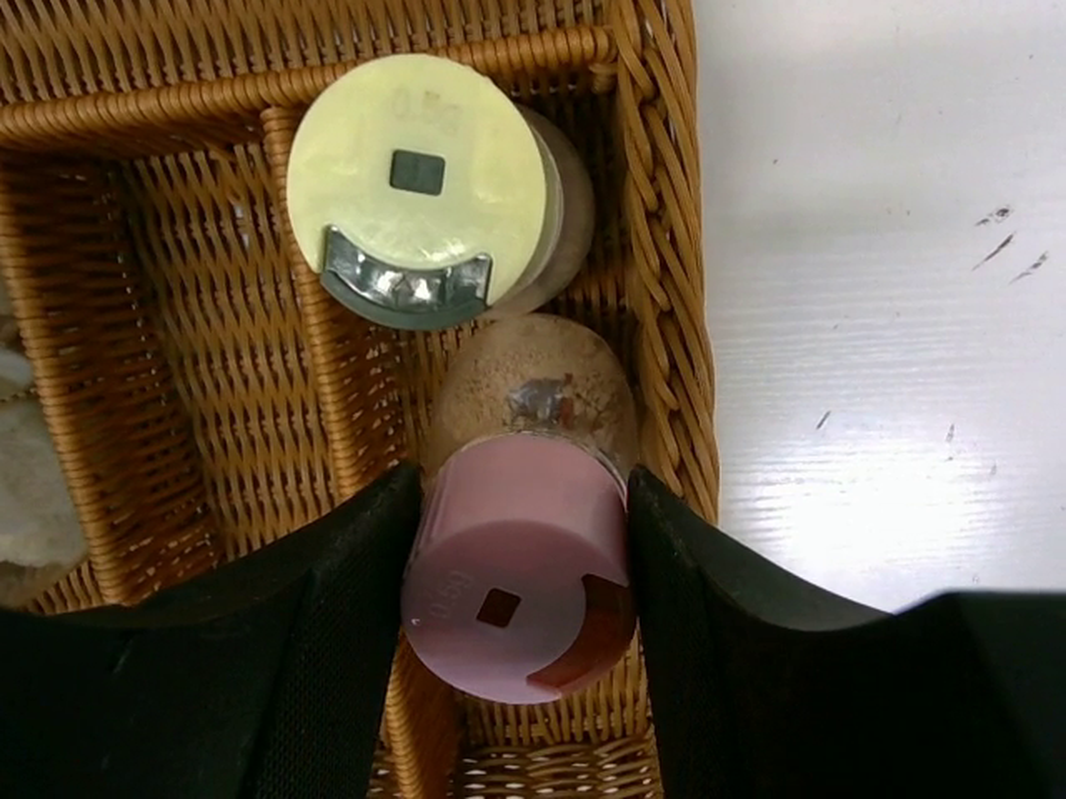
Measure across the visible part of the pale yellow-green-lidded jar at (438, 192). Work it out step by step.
True size ≈ 4.5 cm
Edge pixels: (412, 55), (463, 320)
Size in the image = sqrt((463 - 412)^2 + (320 - 55)^2) = 270 px
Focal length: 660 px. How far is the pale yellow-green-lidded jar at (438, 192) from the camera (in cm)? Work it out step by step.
Depth = focal length * true size / size in the image = 660 * 4.5 / 270 = 11.0 cm
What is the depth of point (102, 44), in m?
0.209
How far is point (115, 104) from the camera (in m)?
0.163
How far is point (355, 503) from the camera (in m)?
0.117
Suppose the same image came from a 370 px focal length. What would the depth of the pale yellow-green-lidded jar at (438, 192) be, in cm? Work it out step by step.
Depth = focal length * true size / size in the image = 370 * 4.5 / 270 = 6.2 cm
